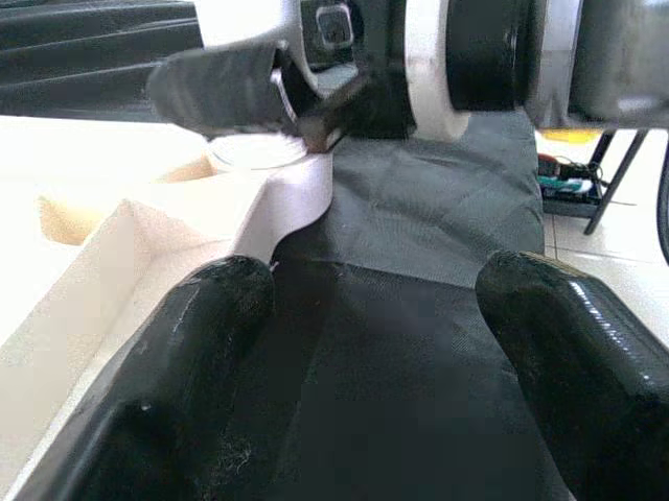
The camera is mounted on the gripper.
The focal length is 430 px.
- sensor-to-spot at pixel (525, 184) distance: 0.207 metres.
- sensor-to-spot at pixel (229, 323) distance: 0.074 metres.
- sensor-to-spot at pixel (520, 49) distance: 0.102 metres.
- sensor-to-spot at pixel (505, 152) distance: 0.225 metres.
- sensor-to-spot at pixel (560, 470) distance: 0.072 metres.
